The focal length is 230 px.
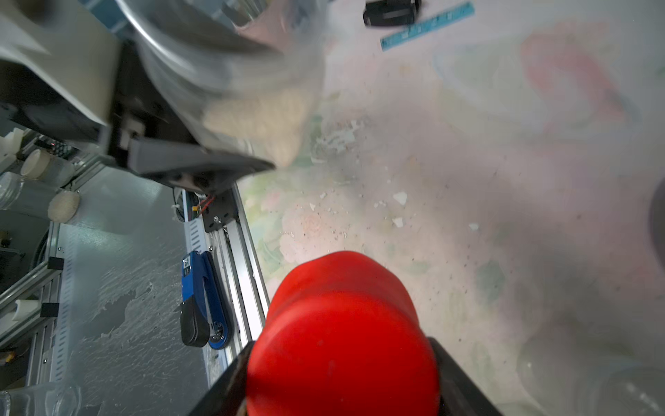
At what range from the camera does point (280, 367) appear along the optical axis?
2.90 inches

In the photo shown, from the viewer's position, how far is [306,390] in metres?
0.07

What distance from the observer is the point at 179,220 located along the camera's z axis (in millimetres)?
484

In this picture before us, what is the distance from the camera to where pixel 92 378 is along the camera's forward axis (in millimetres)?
427

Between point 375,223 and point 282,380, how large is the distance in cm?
28.8

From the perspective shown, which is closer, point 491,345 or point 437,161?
point 491,345

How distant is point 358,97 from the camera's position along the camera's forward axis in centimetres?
43.7

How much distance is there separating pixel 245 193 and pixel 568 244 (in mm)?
482

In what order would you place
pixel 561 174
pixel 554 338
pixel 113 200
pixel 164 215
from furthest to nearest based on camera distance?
pixel 113 200 > pixel 164 215 > pixel 561 174 > pixel 554 338

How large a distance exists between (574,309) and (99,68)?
0.43 m

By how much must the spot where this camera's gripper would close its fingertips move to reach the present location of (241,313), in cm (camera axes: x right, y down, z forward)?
(-15.0, 9.5, 27.6)

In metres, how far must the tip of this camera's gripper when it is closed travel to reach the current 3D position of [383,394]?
0.03

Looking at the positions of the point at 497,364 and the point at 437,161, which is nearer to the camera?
the point at 497,364

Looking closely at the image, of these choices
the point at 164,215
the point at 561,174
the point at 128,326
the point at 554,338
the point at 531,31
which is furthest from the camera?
the point at 164,215

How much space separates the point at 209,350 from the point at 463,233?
0.41 metres

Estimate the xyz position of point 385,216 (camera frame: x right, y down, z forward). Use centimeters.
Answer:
(7.5, 0.1, 34.7)

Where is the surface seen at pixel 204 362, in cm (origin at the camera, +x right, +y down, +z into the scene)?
(-20.5, 21.4, 36.5)

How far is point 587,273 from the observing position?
0.25m

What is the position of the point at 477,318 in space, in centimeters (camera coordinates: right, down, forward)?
(16.6, 11.2, 27.3)

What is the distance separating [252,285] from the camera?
382mm

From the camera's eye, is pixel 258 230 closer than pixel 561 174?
No

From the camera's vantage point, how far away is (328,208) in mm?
383

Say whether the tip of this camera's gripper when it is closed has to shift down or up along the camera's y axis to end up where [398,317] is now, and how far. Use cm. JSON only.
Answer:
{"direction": "up", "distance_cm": 2.1}

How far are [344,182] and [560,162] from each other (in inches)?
11.21

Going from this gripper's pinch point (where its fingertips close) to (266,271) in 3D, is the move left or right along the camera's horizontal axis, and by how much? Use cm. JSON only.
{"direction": "left", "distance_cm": 11.3}

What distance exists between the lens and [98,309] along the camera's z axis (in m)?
0.48

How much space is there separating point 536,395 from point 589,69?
0.40m
